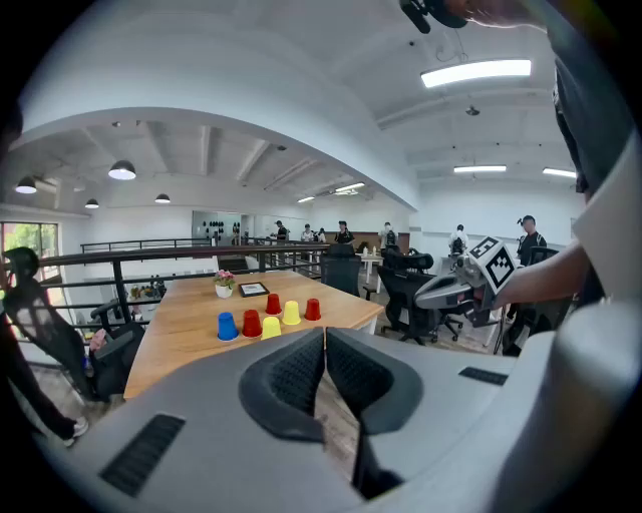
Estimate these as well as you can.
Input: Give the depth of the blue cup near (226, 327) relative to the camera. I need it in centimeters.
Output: roughly 40.9 cm
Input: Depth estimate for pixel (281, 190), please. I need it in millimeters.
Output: roughly 5698 mm
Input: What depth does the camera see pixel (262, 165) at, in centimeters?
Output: roughly 432.1 cm
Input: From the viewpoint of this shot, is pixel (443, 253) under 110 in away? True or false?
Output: false
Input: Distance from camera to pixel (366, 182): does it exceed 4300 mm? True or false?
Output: false
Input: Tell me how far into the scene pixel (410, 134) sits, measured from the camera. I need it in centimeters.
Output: roughly 238.0 cm
